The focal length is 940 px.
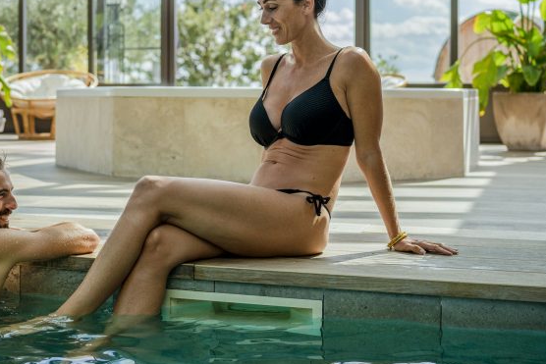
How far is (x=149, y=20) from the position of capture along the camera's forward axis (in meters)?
12.2

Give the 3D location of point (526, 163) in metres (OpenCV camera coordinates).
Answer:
(2.06, -0.16, 7.91)

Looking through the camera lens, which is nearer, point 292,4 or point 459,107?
point 292,4

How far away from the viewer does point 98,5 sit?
12.4 m

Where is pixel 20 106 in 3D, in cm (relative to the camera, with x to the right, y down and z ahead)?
(-306, -91, 1115)

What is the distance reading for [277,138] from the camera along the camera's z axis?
116 inches

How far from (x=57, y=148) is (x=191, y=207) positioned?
15.9 feet

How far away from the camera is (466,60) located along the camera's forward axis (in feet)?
37.9

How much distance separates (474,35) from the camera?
11.4 meters

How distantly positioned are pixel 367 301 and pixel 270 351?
0.32 m

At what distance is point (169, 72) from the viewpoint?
476 inches

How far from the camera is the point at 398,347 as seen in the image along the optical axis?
2.57 meters

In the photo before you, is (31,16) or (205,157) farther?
(31,16)

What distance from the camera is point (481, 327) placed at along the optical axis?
8.55ft

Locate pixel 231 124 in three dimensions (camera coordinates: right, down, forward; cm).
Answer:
(-28, -38, 623)

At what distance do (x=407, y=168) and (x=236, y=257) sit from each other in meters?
3.83

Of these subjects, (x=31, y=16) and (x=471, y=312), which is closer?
(x=471, y=312)

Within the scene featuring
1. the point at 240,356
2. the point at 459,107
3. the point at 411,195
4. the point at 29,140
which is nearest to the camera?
the point at 240,356

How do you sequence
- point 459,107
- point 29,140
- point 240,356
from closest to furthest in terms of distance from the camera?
1. point 240,356
2. point 459,107
3. point 29,140

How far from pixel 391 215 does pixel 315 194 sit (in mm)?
263

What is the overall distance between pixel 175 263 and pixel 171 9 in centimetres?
970

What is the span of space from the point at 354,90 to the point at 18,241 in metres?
1.10

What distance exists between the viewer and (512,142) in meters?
9.45
